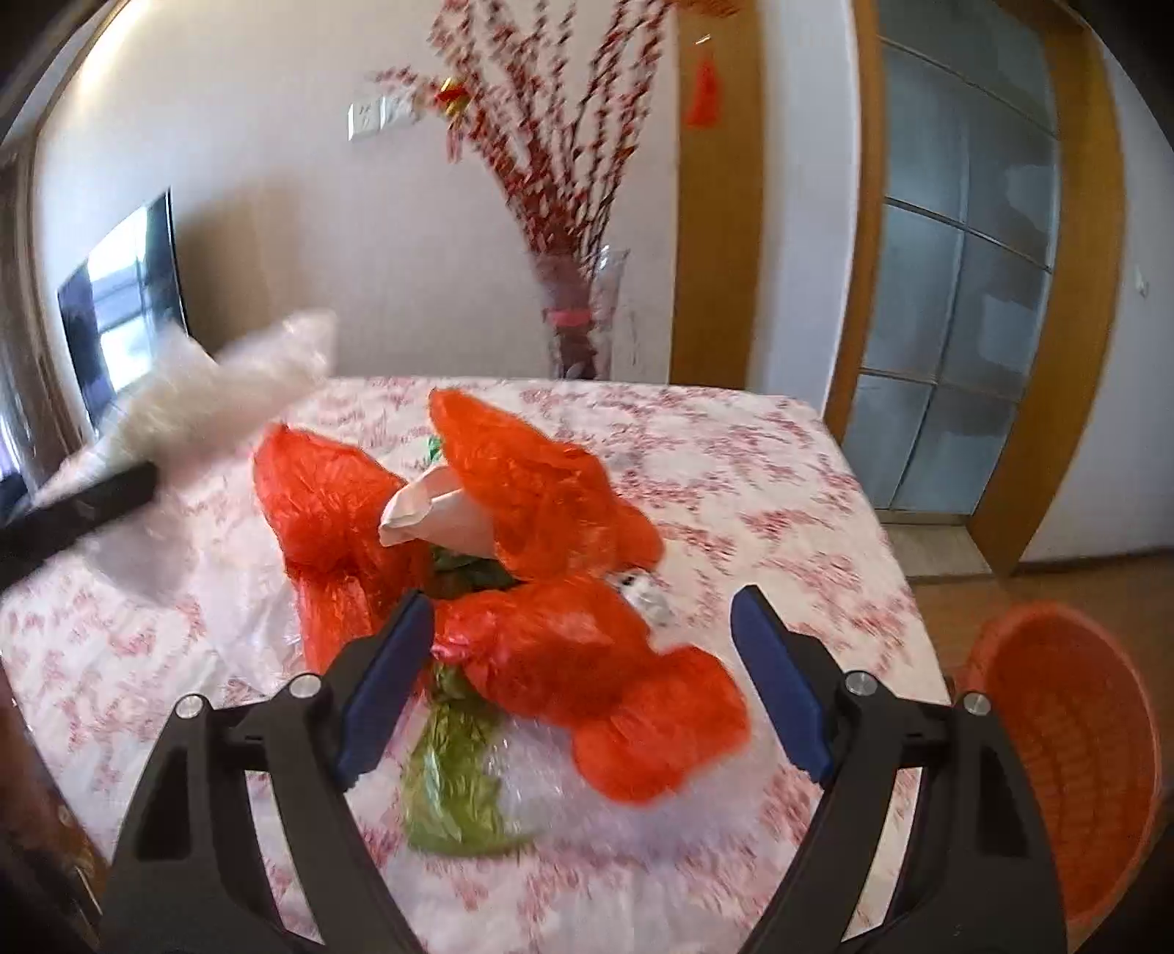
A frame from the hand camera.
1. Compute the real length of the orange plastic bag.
Roughly 124 millimetres at its longest.
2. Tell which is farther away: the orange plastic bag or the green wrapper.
The orange plastic bag.
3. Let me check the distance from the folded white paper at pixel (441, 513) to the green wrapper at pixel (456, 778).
117 millimetres or so.
